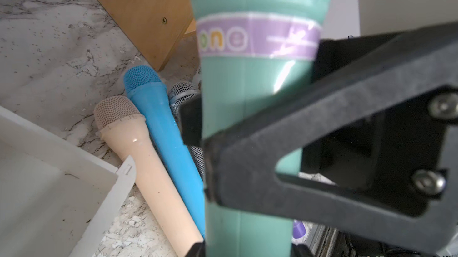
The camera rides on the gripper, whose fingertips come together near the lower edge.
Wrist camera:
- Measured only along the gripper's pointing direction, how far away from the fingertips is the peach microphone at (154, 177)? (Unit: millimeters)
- About 121 millimeters.
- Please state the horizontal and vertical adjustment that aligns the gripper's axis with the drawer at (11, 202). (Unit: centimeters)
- Left by 21.3 centimeters; down by 4.8 centimeters.
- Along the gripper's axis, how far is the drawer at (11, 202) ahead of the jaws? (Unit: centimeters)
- About 7.9 centimeters.
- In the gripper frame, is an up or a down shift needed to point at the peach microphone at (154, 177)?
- Down.
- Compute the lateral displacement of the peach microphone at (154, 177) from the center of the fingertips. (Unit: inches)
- Left by 4.0 inches.
